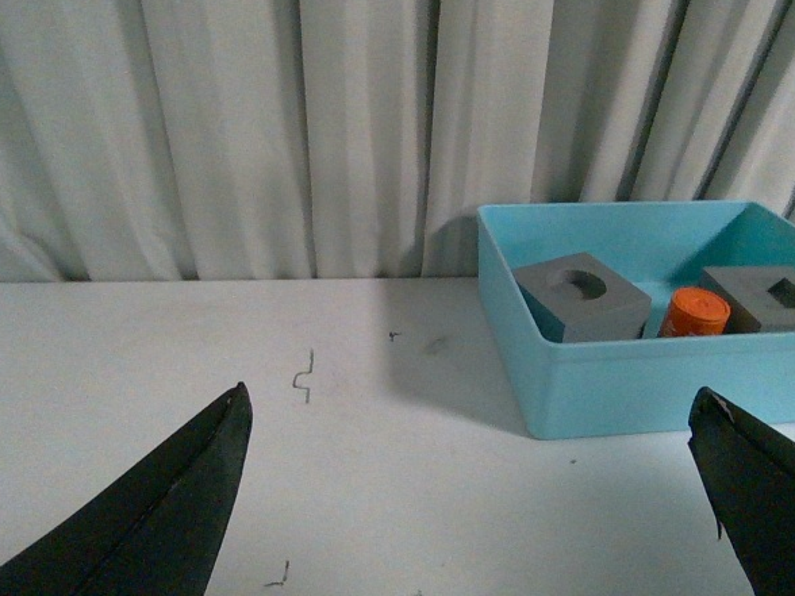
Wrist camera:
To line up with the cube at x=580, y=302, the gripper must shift right.
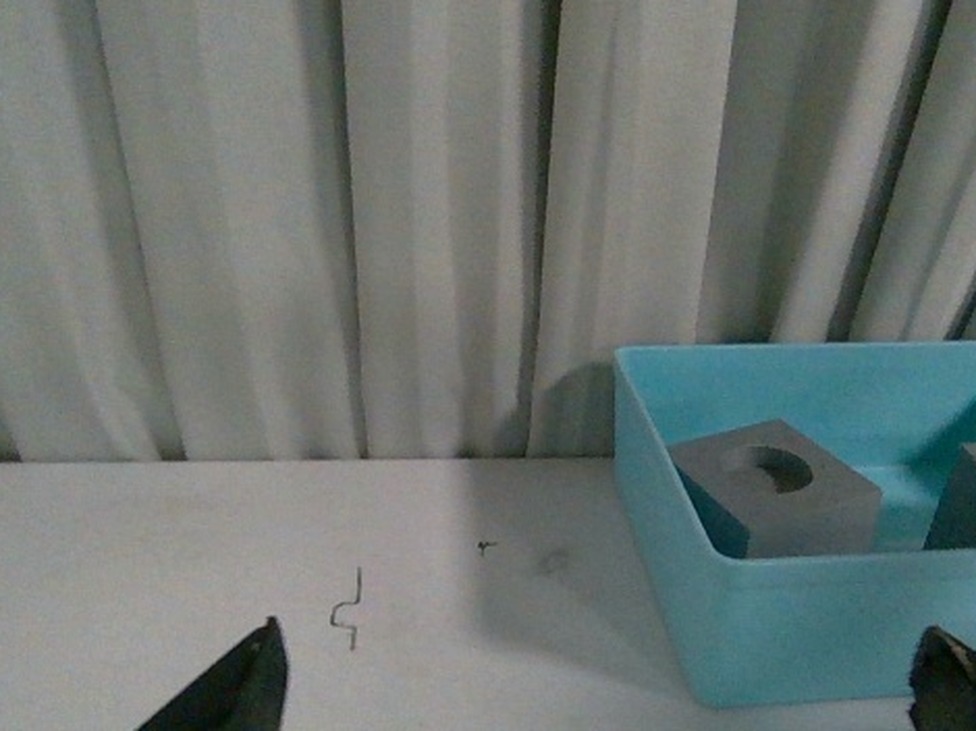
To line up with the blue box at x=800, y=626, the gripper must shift right.
